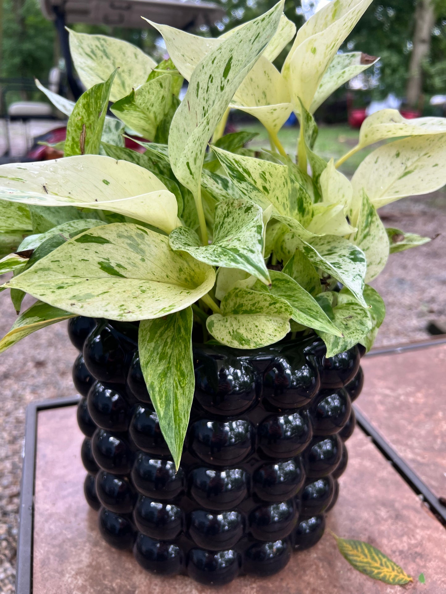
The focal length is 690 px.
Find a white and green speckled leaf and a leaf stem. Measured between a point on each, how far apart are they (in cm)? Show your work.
White and green speckled leaf: at (118, 274), depth ≈ 36.4 cm
Leaf stem: at (201, 215), depth ≈ 40.3 cm
Difference across the image ≈ 5.5 cm
Depth difference = 40.3 - 36.4 = 3.9 cm
Straight-line distance = √(difference across the image² + depth difference²) = √(5.5² + 3.9²) = 6.7 cm
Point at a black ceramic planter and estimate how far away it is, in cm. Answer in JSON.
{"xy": [223, 453], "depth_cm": 41.4}
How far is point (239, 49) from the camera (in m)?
0.34
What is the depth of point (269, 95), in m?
0.45
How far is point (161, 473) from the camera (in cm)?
42.9
